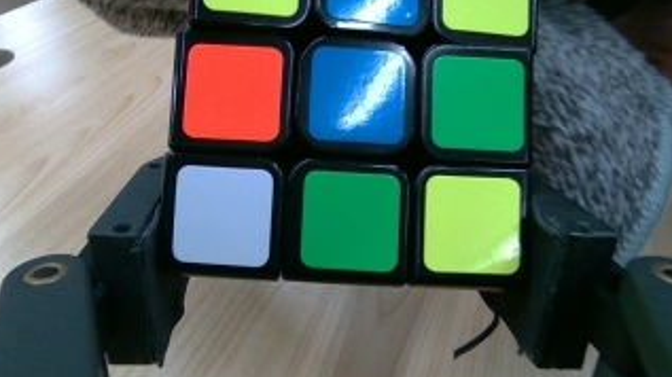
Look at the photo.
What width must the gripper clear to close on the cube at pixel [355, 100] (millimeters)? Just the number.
20
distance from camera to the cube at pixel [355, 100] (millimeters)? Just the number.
80
